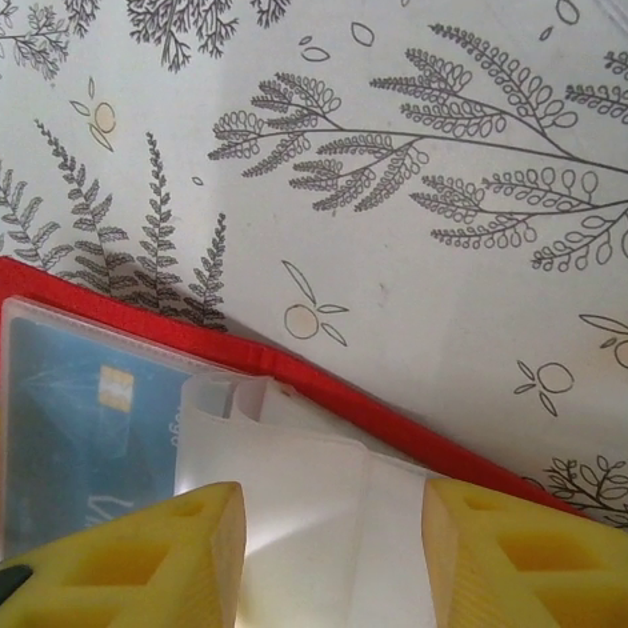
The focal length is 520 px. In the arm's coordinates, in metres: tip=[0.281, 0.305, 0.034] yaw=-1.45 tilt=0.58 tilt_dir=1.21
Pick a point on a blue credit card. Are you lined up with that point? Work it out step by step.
Blue credit card: at (94, 404)
Going straight down, the gripper lands at: (369, 471)
Offset right in the image ~ -0.070 m
Offset up in the image ~ 0.005 m
Image right, in the arm's axes = (cos(yaw), sin(yaw)) = (cos(-1.45), sin(-1.45)) = (0.121, -0.993)
Image up, in the arm's axes = (-sin(yaw), cos(yaw)) = (0.993, 0.121)
Move = offset right * image right + offset up * image up = -0.070 * (0.121, -0.993) + 0.005 * (0.993, 0.121) = (-0.004, 0.070) m
Target = tip + move = (0.281, 0.305) + (-0.004, 0.070) = (0.277, 0.375) m
Length of the move = sqrt((-0.004)**2 + 0.070**2) = 0.070 m
Lined up (within 0.02 m)? 0.070 >= 0.02, so no
